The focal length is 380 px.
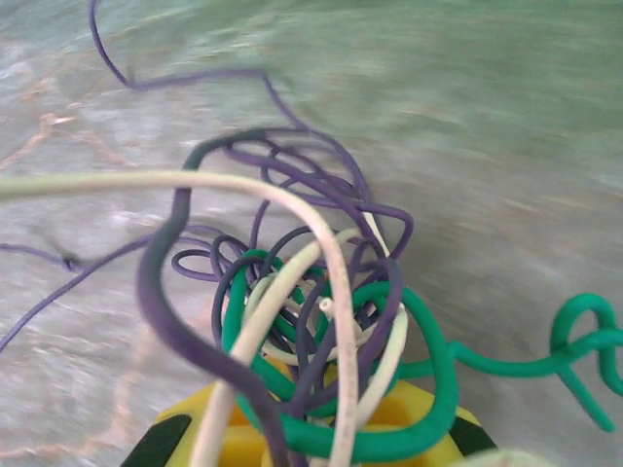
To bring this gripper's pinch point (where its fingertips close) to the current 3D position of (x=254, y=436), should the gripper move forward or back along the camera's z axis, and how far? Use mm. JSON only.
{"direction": "back", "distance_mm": 34}

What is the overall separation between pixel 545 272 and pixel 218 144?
0.354 ft

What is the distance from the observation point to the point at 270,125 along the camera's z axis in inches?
5.04

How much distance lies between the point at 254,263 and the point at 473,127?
0.247ft

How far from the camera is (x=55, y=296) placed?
145 mm

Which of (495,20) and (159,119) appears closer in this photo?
(495,20)

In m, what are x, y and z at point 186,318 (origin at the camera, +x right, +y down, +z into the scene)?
(-0.045, 0.031, 0.131)

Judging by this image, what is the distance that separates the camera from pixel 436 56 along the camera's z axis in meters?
0.116

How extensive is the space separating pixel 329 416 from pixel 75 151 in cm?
14.1

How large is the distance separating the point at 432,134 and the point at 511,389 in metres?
0.077

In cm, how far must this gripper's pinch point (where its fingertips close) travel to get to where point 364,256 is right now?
3.6

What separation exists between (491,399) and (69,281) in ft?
0.496

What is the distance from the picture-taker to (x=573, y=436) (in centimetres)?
10.2

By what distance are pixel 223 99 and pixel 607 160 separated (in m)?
0.119

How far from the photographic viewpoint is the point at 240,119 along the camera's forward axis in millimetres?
131

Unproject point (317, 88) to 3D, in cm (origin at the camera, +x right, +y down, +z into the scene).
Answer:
(0.1, -4.7, 12.5)

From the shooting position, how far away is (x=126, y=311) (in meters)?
0.137

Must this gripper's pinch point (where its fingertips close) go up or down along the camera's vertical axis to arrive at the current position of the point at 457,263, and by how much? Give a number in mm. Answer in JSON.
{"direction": "up", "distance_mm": 26}

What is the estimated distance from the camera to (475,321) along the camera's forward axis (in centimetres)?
10.9

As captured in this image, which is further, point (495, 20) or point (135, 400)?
point (135, 400)

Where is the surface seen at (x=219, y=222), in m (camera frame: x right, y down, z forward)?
(-0.033, -0.003, 0.130)

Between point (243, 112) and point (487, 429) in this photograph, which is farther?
point (243, 112)

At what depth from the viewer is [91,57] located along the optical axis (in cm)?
14.8

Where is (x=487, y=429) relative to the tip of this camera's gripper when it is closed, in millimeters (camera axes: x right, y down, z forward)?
(48, 21, 13)

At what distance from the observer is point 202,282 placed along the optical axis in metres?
0.131
